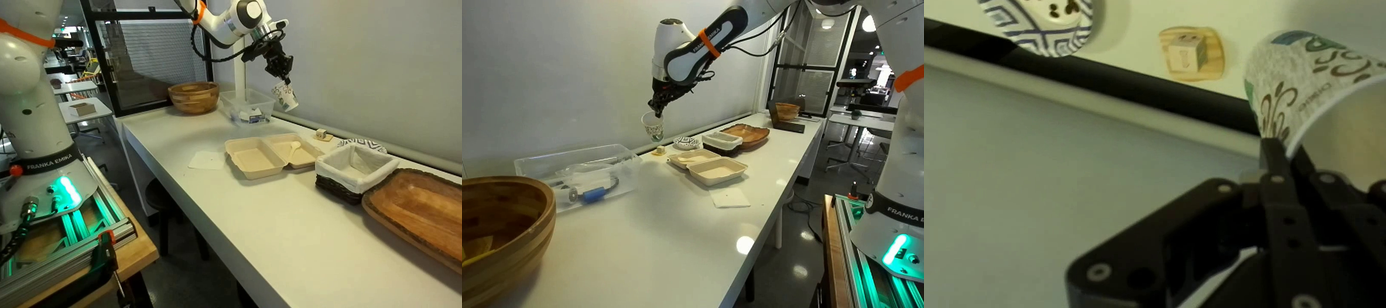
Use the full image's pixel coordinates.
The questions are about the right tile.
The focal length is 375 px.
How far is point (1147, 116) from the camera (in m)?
0.521
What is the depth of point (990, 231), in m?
0.389
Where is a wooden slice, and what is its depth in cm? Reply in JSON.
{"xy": [1213, 59], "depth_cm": 41.2}
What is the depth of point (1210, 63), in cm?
41.5
